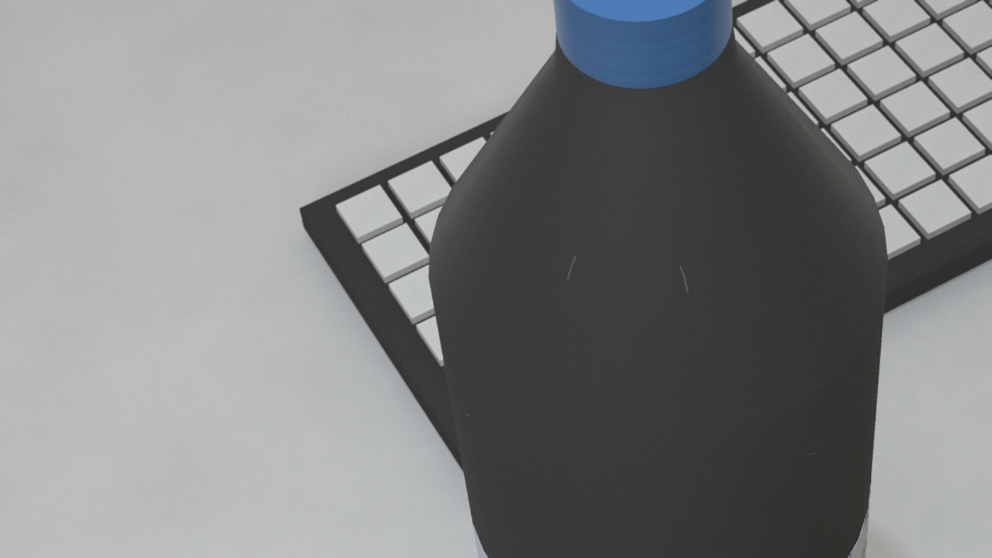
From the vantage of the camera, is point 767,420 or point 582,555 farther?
point 582,555

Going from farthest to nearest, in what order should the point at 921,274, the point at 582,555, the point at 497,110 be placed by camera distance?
the point at 497,110 > the point at 921,274 > the point at 582,555

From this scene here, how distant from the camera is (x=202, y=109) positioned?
793mm

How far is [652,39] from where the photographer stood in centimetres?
37.2

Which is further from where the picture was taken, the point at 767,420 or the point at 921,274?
the point at 921,274

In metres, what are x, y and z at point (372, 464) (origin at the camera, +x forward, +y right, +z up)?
(0.696, -0.038, -0.056)

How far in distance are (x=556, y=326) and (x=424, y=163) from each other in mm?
345

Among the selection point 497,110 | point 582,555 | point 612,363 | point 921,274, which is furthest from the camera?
point 497,110

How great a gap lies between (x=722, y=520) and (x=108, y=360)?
1.107 ft

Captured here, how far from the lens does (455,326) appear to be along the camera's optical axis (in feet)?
1.407

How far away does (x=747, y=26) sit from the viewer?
77.1 centimetres

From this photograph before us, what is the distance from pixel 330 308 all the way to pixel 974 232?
0.205 meters

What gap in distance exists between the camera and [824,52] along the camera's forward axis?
76.1cm

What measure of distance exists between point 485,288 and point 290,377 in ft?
1.006

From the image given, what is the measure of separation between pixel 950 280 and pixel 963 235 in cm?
1.6

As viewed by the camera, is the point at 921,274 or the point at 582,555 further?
the point at 921,274

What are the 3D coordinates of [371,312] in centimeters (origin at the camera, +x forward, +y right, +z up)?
(71.5, -3.9, -1.1)

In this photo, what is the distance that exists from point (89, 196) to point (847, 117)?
10.01 inches

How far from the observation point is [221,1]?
2.706 feet

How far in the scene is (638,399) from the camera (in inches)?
16.13

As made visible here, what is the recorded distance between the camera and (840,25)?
76.8 centimetres

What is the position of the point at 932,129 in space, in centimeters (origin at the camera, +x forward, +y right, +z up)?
(73.6, 14.0, 4.8)

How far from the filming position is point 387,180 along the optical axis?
0.747m
